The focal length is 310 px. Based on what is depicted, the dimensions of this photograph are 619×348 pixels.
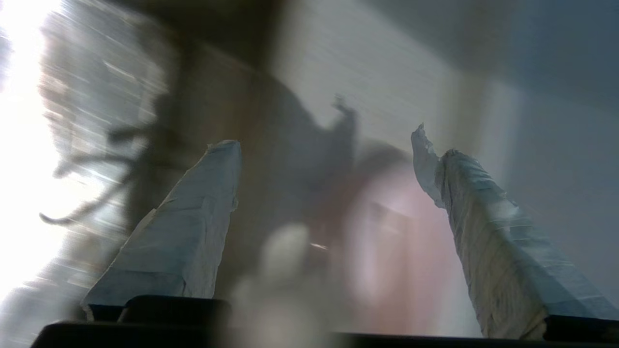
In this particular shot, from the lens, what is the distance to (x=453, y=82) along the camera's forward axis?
0.914 feet

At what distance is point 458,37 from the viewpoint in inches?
10.85

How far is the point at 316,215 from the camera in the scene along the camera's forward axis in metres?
0.23

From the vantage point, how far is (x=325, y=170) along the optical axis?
23.0 cm

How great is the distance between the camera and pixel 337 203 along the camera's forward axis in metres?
0.24
